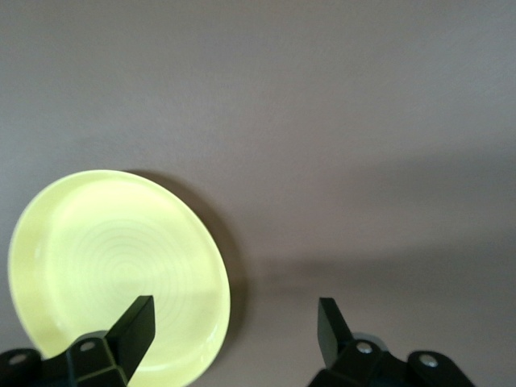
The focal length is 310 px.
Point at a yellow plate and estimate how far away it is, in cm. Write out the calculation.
Location: (105, 238)
Edges: (12, 238), (229, 314)
Apparent size = √((229 − 12)² + (314 − 238)²) = 230 px
Real size ≈ 18.2 cm
Distance from the camera = focal length × real size ÷ apparent size = 310 × 18.2 ÷ 230 = 24.5 cm
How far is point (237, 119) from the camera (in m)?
0.22
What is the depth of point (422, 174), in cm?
20.5
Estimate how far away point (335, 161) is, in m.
0.21
